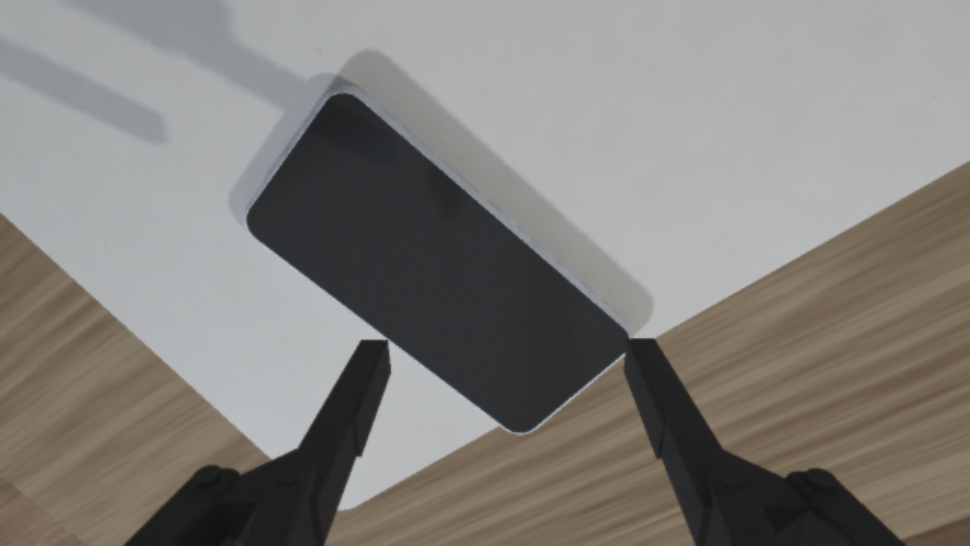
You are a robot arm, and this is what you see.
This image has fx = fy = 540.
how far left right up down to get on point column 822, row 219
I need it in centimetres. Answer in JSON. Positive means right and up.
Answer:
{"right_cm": 11.8, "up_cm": 1.8}
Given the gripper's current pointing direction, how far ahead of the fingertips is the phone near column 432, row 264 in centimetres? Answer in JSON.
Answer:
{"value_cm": 7.0}
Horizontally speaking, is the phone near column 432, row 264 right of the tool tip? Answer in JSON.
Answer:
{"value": false}
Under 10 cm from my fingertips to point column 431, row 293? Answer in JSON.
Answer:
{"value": true}
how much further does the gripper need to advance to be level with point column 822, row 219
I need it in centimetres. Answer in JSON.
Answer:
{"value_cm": 7.2}
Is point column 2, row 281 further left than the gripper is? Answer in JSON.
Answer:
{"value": true}
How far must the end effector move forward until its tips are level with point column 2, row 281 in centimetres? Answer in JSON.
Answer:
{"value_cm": 8.7}
